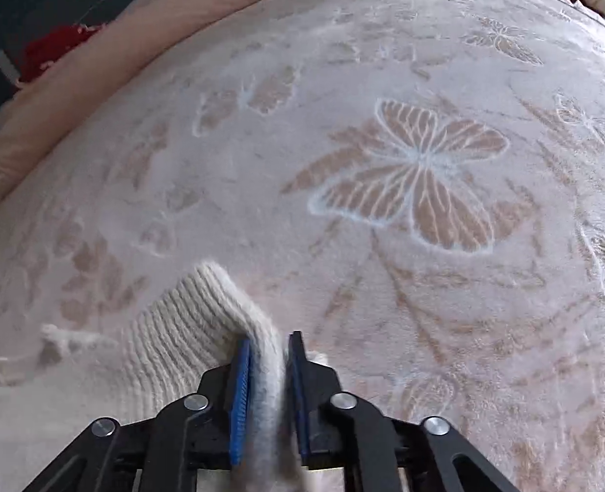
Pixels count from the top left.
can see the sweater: Yes
